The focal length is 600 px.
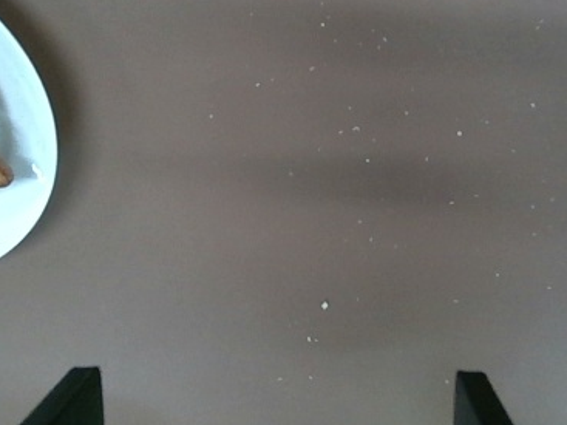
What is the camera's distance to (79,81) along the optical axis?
0.378 meters

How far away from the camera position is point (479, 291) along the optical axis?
47.7 centimetres

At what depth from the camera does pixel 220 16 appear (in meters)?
0.361

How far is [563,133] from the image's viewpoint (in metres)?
0.410

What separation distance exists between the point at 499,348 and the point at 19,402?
401 mm

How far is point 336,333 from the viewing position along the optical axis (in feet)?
1.612

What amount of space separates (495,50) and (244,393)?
34.0 cm

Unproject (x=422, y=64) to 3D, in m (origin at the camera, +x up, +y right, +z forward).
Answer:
(0.097, 0.091, 0.381)

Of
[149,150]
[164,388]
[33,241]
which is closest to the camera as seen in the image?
[149,150]

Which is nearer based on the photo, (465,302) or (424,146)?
(424,146)

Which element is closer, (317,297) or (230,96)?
(230,96)

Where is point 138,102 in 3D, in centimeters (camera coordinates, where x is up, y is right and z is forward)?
(7.1, -9.3, 38.7)

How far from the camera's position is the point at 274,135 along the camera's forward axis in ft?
1.318

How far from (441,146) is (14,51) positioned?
0.275m

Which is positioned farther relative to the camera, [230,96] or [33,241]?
[33,241]

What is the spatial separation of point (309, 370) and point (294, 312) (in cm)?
6.2

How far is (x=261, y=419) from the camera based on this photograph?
535 millimetres

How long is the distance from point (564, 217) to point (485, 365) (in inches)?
6.02

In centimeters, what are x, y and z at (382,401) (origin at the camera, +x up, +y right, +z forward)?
(-16.5, 8.7, 53.3)

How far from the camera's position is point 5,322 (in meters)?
0.469

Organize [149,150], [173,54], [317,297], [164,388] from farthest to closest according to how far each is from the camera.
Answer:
[164,388], [317,297], [149,150], [173,54]

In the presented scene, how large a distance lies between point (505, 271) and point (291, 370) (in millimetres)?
193

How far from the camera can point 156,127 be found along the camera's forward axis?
0.396 m
